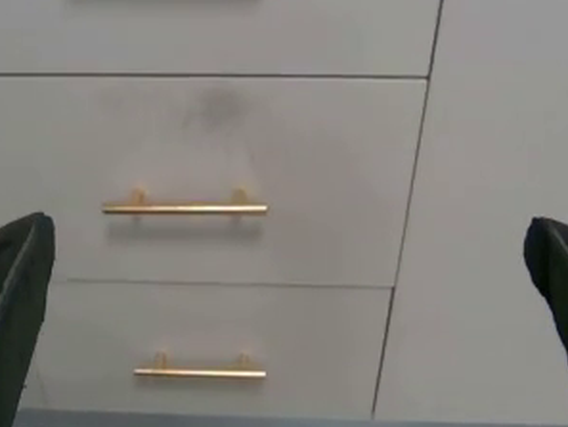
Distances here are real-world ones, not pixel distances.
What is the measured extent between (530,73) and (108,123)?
0.367m

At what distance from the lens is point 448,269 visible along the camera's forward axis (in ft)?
2.184

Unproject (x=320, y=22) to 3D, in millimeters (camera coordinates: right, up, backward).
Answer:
(28, 153, -514)

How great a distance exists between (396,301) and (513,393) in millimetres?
232

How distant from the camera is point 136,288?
674mm

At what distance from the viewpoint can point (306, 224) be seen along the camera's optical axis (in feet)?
2.063

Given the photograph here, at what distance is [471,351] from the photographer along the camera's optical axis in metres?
0.741

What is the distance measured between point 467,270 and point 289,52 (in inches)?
12.00

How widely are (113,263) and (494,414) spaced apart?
52.8 centimetres

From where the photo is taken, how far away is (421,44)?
1.727ft

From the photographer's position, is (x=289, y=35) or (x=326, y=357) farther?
(x=326, y=357)

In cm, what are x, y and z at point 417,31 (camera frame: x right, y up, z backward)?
(10.7, 14.6, -52.0)

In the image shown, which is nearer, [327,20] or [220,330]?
[327,20]

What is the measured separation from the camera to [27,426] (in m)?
0.837

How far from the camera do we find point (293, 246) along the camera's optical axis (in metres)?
0.645

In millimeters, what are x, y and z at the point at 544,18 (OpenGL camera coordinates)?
(206, 154, -517)

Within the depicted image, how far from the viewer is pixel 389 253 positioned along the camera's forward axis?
652 mm

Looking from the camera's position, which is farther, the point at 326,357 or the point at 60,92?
the point at 326,357

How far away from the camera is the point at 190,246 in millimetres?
642

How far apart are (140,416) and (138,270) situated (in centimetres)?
29.0

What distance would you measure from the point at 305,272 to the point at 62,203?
259mm
